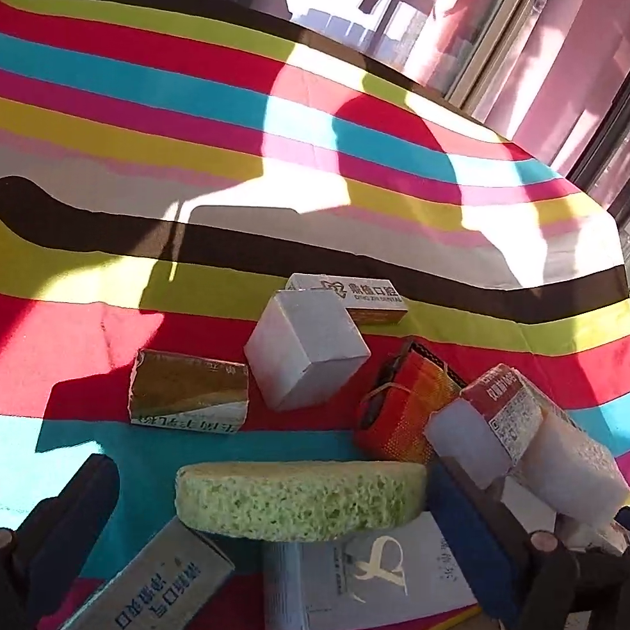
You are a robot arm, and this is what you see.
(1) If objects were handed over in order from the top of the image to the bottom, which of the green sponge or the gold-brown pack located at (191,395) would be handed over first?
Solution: the gold-brown pack
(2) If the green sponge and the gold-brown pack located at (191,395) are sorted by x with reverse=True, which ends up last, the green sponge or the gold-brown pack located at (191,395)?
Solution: the gold-brown pack
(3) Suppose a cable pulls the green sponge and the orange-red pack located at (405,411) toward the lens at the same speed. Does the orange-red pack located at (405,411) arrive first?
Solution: no
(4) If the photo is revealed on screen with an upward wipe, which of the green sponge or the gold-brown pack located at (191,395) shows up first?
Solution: the green sponge
